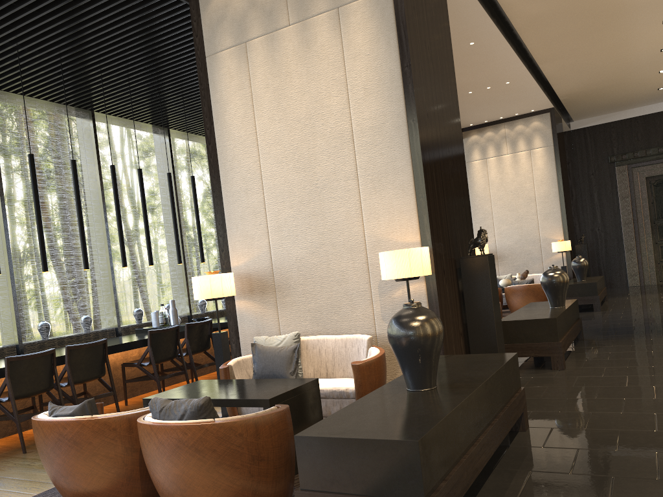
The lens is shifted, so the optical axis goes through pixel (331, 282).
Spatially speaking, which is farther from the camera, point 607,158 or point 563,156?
point 607,158

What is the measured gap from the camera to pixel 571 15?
8.00 m

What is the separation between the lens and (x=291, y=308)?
5.16m

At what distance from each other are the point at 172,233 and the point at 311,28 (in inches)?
214

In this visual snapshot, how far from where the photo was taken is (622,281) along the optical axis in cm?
1453

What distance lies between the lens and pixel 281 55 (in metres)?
5.03

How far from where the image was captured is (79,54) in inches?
249

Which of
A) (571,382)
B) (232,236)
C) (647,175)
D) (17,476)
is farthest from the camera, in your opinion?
(647,175)

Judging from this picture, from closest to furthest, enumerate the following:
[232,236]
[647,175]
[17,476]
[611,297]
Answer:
[17,476], [232,236], [611,297], [647,175]

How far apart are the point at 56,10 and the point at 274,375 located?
13.2 ft

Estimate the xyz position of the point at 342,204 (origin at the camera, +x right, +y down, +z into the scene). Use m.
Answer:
(0.10, -0.66, 4.84)

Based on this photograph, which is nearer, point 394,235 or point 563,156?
point 394,235

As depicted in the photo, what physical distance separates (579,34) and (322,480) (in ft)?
28.6

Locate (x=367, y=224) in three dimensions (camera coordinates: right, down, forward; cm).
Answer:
(30, -48, 474)

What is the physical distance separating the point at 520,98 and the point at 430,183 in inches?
307

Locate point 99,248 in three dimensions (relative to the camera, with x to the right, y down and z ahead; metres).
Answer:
(-3.39, -0.49, 8.37)

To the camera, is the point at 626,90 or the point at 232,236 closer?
the point at 232,236

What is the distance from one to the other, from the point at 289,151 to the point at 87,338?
4.56m

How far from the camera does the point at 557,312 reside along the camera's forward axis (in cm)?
600

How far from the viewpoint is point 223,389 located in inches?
150

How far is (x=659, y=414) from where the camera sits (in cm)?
385

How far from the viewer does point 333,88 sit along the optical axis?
189 inches

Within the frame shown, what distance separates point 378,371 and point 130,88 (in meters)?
5.53
